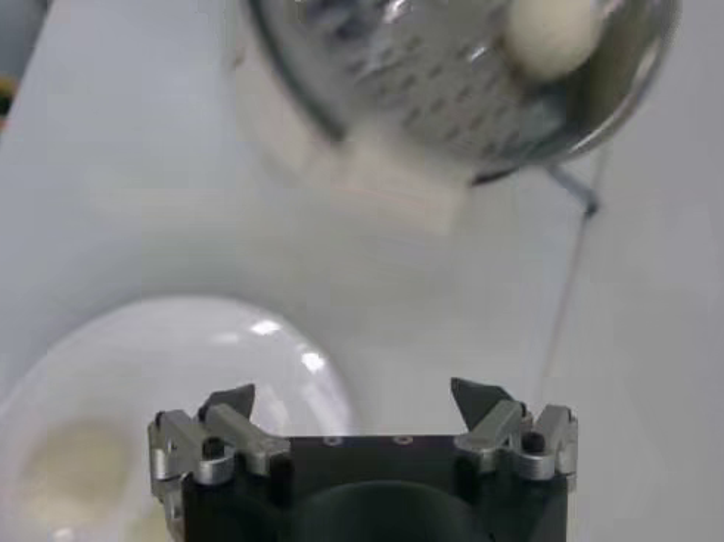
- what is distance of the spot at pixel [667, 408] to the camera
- 65.6 cm.
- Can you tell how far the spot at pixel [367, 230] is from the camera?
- 49.5 cm.
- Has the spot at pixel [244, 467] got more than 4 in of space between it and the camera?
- Yes.
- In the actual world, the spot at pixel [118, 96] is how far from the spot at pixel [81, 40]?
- 5.2 cm.
